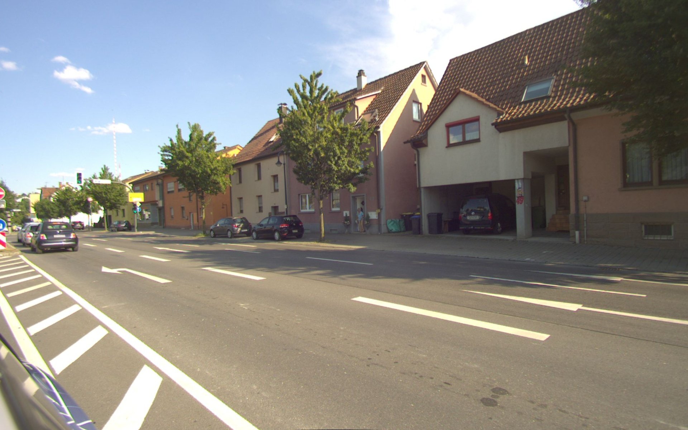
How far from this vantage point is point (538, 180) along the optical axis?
19.0m

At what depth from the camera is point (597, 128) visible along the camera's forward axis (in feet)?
41.3

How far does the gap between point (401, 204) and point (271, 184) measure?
38.3ft

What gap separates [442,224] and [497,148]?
4.84 meters

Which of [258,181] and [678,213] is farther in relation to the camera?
[258,181]

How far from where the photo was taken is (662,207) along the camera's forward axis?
1141cm

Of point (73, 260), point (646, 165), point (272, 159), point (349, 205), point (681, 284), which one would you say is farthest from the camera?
point (272, 159)

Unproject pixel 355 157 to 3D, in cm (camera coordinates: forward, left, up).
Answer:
(1823, -86, 277)

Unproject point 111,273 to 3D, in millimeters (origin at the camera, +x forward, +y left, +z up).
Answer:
(10165, 6465, -1640)

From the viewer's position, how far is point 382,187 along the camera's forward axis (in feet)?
66.6

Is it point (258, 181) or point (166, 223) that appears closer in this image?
point (258, 181)

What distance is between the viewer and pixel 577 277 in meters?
7.73

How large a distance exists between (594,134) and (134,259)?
58.0 ft

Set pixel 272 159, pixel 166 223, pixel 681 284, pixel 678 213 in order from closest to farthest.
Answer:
1. pixel 681 284
2. pixel 678 213
3. pixel 272 159
4. pixel 166 223

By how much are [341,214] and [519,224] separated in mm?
10101

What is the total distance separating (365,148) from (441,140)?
16.8ft

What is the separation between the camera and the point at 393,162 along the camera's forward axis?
21.0 metres

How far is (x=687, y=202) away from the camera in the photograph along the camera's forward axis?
1097 cm

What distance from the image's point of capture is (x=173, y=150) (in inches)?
1039

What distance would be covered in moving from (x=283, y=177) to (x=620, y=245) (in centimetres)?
2063

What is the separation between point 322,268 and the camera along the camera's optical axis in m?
9.82

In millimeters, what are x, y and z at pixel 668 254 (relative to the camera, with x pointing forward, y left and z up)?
(10143, -9363, -1123)

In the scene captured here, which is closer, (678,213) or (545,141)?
(678,213)
